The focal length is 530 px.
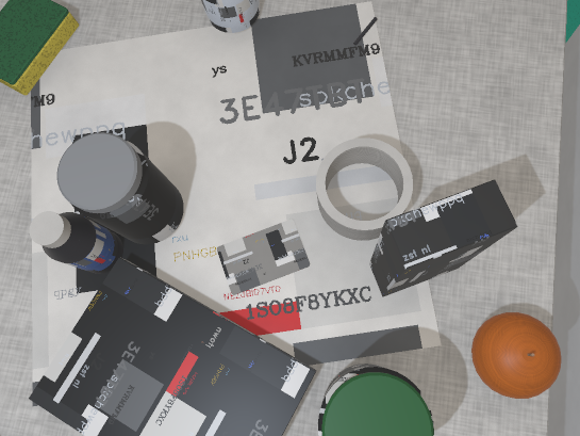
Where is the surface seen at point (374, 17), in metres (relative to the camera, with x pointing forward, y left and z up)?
(0.605, -0.098, 0.232)

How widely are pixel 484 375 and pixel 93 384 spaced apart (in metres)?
0.360

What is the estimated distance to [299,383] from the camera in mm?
487

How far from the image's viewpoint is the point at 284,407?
0.483 metres

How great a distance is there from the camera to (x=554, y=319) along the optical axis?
32.10 inches

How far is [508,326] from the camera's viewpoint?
1.489 feet

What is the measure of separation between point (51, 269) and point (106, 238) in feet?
0.291

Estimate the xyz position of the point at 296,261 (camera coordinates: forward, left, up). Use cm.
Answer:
(54.4, -0.7, -4.5)

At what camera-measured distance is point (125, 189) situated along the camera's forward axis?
435 mm

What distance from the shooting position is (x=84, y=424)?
1.623 feet

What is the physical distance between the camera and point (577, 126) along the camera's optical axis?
2.729 feet

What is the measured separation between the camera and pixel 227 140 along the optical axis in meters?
0.585

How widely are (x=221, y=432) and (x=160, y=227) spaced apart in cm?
20.1

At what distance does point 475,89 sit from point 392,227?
29.9 centimetres

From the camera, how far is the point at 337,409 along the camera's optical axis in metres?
0.367

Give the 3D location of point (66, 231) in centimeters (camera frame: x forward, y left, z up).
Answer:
(46.3, 19.3, -1.2)

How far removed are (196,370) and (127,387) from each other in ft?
0.218

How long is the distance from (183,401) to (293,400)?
0.102 metres
